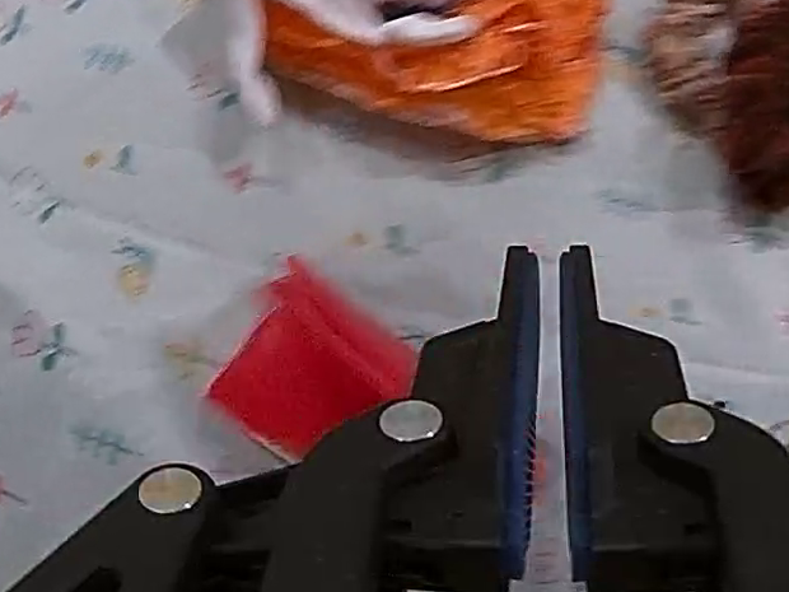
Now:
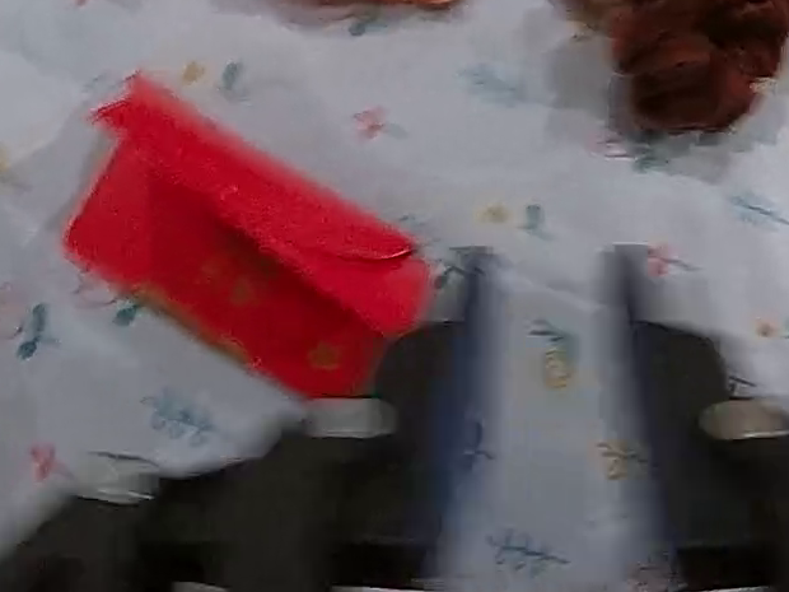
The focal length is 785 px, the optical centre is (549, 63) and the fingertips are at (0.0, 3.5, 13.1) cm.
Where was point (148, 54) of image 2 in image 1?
[314, 228]
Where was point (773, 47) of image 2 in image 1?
out of view
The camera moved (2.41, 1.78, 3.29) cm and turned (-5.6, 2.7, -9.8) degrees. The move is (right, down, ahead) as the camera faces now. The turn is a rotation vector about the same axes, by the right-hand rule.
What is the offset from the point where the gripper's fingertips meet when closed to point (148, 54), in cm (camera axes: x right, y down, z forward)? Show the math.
Same point in image 1: (314, 228)
Lens distortion: too large to triangulate
Depth ≈ 20.7 cm
Right of the camera ≈ -11.7 cm
Down from the camera ≈ -0.3 cm
Offset = (right, down, depth) - fingertips = (-11.7, -0.3, 20.7) - (0.0, 3.5, 13.1) = (-11.7, -3.8, 7.6) cm
Is that point where the fingertips would close? no
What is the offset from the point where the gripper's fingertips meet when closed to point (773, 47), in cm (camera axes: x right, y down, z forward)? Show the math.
Same point in image 1: out of view, so can't triangulate
Depth ≈ 25.6 cm
Right of the camera ≈ 7.5 cm
Down from the camera ≈ -0.5 cm
Offset = (right, down, depth) - fingertips = (7.5, -0.5, 25.6) - (0.0, 3.5, 13.1) = (7.5, -4.0, 12.5) cm
Is that point where the fingertips would close? no
